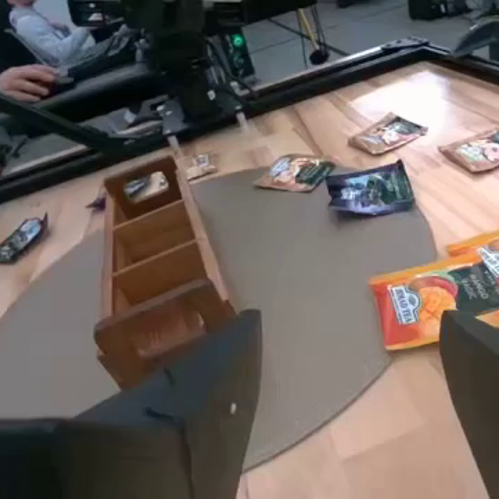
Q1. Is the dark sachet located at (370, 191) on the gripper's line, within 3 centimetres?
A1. no

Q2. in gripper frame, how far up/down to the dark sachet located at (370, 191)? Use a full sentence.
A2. The gripper's vertical error to the dark sachet located at (370, 191), expressed in its own frame, is 1.4 inches down.

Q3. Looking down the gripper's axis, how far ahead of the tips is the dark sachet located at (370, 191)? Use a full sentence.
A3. The fingertips would come level with the dark sachet located at (370, 191) after a forward move of 11.7 inches.

